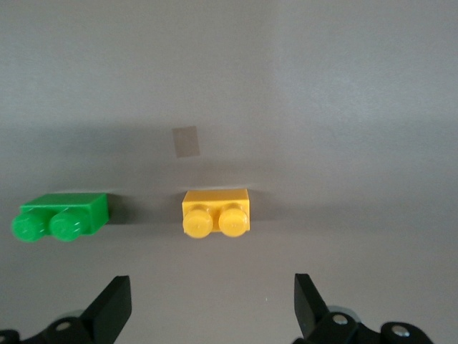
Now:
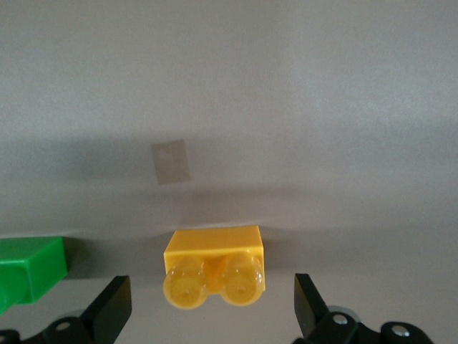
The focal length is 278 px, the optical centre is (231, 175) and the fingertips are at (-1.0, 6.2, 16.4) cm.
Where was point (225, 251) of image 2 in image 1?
[223, 203]
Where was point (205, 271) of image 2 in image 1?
[209, 214]
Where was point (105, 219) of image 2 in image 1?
[138, 181]
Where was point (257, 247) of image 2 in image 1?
[245, 200]
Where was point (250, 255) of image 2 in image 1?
[240, 205]
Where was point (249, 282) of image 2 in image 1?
[239, 221]
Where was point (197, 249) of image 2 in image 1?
[204, 201]
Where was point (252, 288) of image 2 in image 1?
[240, 225]
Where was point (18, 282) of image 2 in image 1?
[85, 218]
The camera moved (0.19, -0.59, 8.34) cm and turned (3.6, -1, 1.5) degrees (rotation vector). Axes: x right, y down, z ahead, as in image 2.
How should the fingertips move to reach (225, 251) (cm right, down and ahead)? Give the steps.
Same point in image 1: (223, 203)
Lens distortion: small
With the camera's turn undone = (223, 203) rotated by (-3.6, 1, -1.5) degrees = (229, 221)
Disparity in y = 221 - 251 = -30 px
Pixels from centre = 221 - 175 = 46 px
Depth = (focal length * move down - pixels from centre * move ahead) / disparity = (278 * (-0.59) - 46 * 8.34) / (-30) = (-164.02 - 383.64) / (-30) = -547.66 / (-30) = 18.3 cm
Right of the camera = (x - centre x) * depth / focal length = (225 - 231) * 18.3 / 278 = -0.4 cm
Down from the camera = (y - centre y) * depth / focal length = (251 - 175) * 18.3 / 278 = 5.0 cm
From the fingertips = (right, down, depth) - fingertips = (-0.4, 5.0, 18.3) - (-1.0, 6.2, 16.4) = (0.6, -1.2, 1.9) cm
If I closed now, would that point be between the fingertips? no
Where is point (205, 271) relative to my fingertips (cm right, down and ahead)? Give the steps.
Same point in image 1: (209, 214)
Lens distortion: small
With the camera's turn undone = (209, 214) rotated by (-3.6, 1, -1.5) degrees = (215, 232)
Disparity in y = 232 - 271 = -39 px
Pixels from centre = 232 - 175 = 57 px
Depth = (focal length * move down - pixels from centre * move ahead) / disparity = (278 * (-0.59) - 57 * 8.34) / (-39) = (-164.02 - 475.38) / (-39) = -639.4 / (-39) = 16.4 cm
Right of the camera = (x - centre x) * depth / focal length = (205 - 231) * 16.4 / 278 = -1.5 cm
Down from the camera = (y - centre y) * depth / focal length = (271 - 175) * 16.4 / 278 = 5.7 cm
From the fingertips = (right, down, depth) - fingertips = (-1.5, 5.7, 16.4) - (-1.0, 6.2, 16.4) = (-0.5, -0.5, 0.0) cm
If I closed now, would that point be between the fingertips? yes
